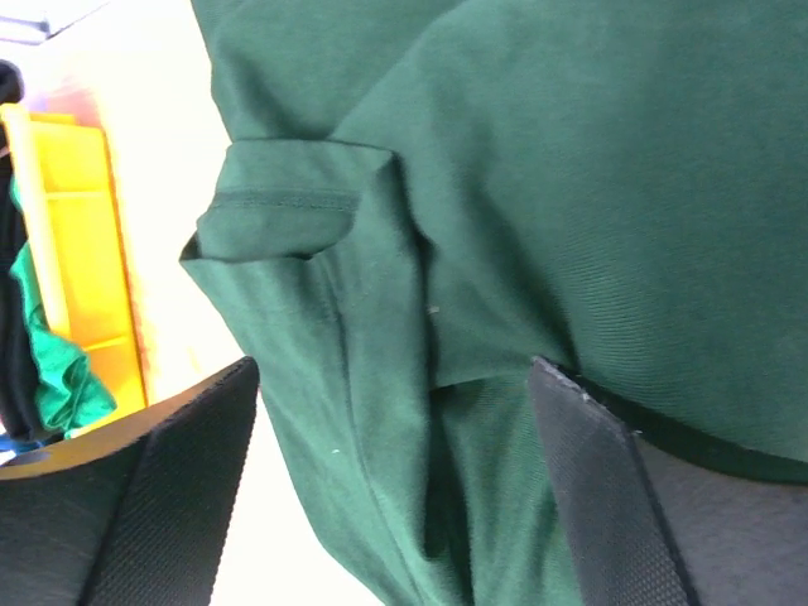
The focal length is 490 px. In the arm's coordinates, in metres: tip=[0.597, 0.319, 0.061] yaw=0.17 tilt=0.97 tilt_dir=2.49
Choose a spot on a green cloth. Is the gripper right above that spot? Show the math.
Green cloth: pixel (470, 188)
Spot straight below the gripper: (411, 361)
Offset right in the image ~ 0.011 m
Offset up in the image ~ 0.053 m
Image right, in the arm's axes = (cos(yaw), sin(yaw)) = (cos(0.17), sin(0.17)) = (0.986, 0.169)
Image up, in the arm's axes = (-sin(yaw), cos(yaw)) = (-0.169, 0.986)
Move = offset right * image right + offset up * image up = 0.011 * (0.986, 0.169) + 0.053 * (-0.169, 0.986) = (0.002, 0.054) m
Target = tip + move = (0.597, 0.319) + (0.002, 0.054) = (0.599, 0.373) m
Length of the move = sqrt(0.002**2 + 0.054**2) = 0.054 m
Lined up (within 0.02 m)? 0.054 >= 0.02, so no
